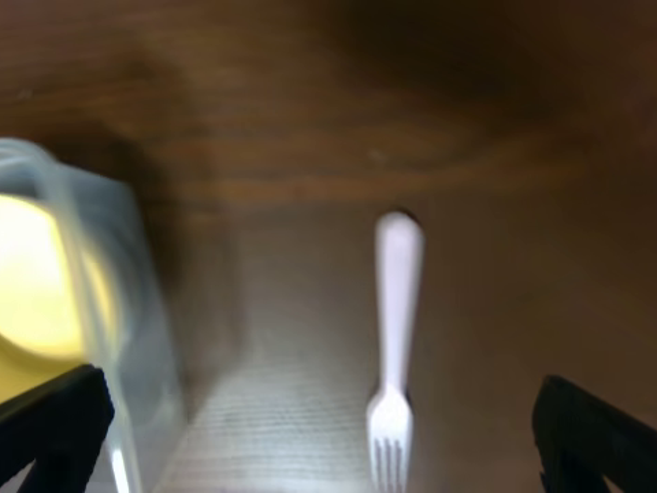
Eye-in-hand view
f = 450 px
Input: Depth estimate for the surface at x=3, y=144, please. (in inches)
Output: Maybe 6.7 in.
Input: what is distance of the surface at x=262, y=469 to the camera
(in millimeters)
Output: 276 mm, roughly.
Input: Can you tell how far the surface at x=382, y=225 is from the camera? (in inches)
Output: Depth: 10.3 in.
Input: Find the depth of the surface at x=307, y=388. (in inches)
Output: 10.7 in.
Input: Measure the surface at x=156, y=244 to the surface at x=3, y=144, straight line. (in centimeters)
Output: Estimated: 10.5 cm.
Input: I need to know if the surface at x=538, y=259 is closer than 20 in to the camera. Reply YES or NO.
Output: YES
